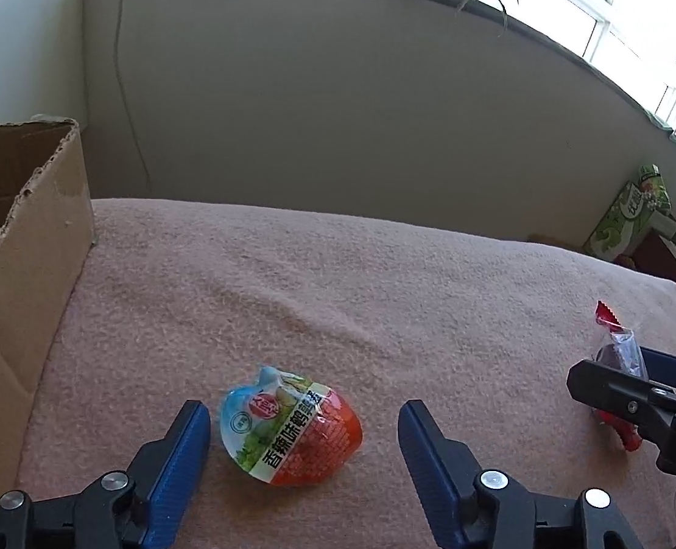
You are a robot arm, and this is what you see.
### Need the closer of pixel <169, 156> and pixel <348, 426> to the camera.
pixel <348, 426>

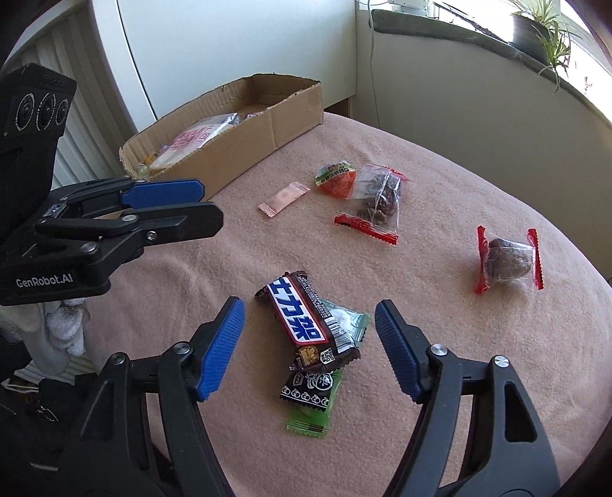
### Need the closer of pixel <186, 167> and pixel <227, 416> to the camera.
pixel <227, 416>

